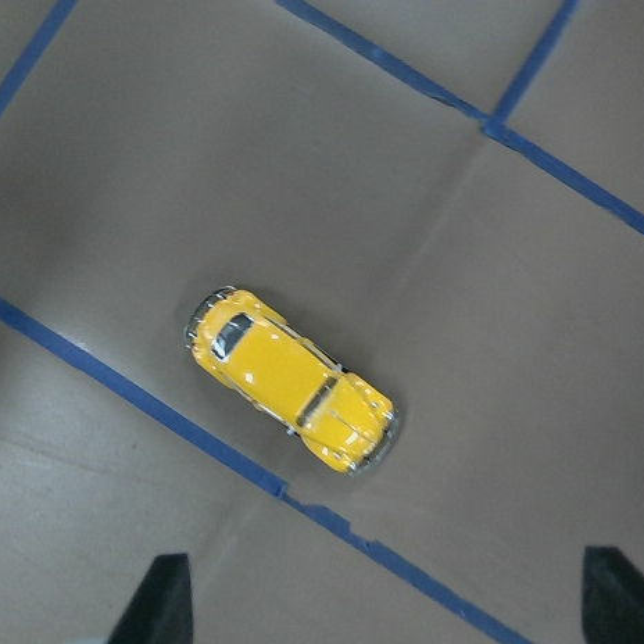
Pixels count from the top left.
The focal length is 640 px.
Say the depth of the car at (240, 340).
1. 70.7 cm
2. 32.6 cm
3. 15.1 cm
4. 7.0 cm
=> 2
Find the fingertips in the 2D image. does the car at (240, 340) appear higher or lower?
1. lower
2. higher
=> 2
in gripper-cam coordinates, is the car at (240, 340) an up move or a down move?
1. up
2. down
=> 1
